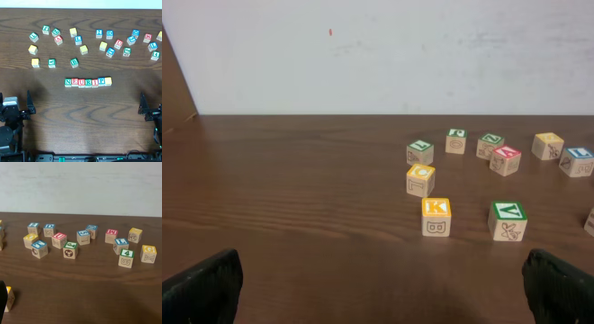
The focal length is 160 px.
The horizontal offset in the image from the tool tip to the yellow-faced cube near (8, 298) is 43 millimeters to the left.
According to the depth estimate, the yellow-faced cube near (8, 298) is 90 millimeters from the camera.
